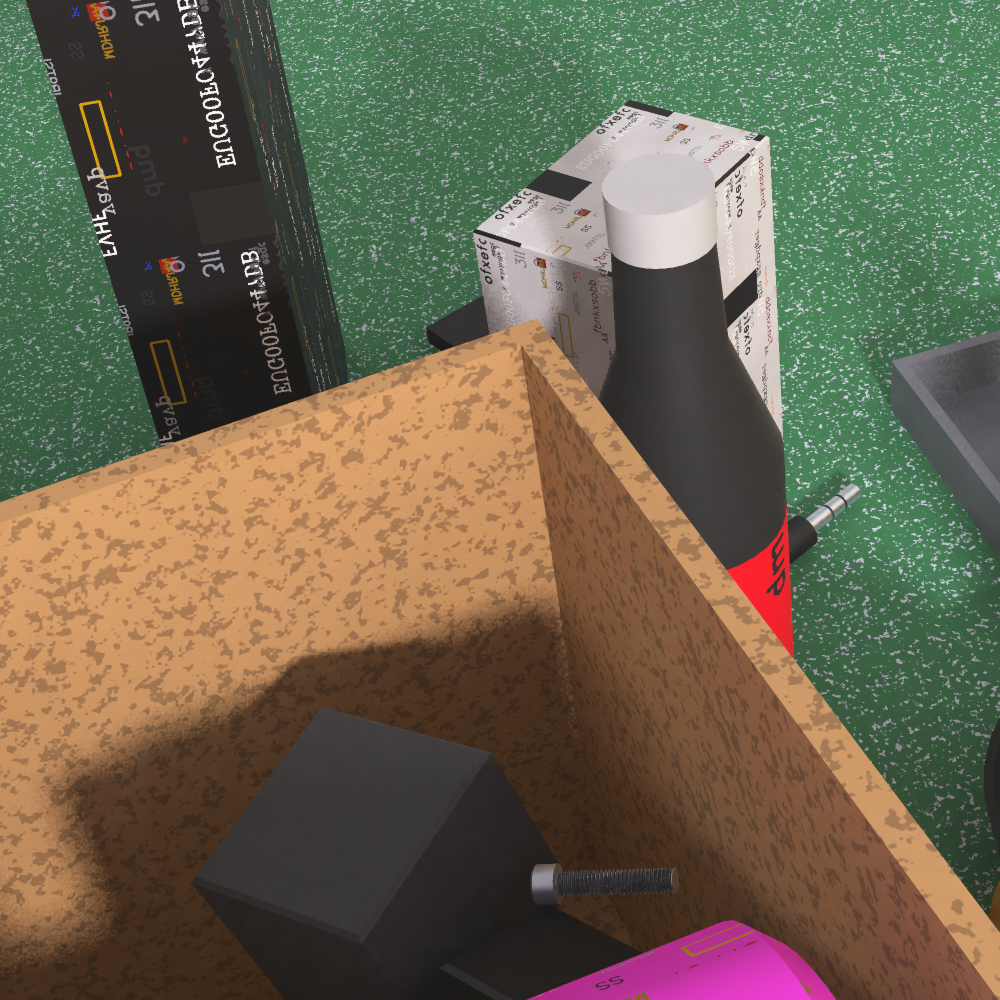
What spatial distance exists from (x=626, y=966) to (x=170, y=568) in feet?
0.631

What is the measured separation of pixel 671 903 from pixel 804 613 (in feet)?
0.643

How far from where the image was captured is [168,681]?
539 millimetres

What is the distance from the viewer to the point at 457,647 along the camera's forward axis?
57.2 cm

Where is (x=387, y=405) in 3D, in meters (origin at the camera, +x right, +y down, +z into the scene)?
(-0.028, -0.024, 0.513)

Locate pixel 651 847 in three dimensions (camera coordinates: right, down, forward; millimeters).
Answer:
(42, 97, 571)

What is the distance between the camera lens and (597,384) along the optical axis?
2.228ft

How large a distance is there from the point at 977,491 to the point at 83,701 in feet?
1.199

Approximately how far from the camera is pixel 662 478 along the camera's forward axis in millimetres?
580

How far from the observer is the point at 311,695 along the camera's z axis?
0.562 metres

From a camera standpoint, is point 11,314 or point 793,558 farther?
point 11,314

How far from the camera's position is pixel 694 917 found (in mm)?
551

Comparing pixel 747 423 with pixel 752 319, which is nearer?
pixel 747 423

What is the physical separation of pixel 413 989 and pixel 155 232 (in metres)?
0.272

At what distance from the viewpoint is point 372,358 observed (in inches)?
35.17

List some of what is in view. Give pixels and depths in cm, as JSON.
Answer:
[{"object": "bolt", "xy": [601, 882], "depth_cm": 47.1}]

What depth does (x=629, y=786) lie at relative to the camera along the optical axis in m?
0.571

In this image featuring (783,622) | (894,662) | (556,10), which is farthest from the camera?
(556,10)
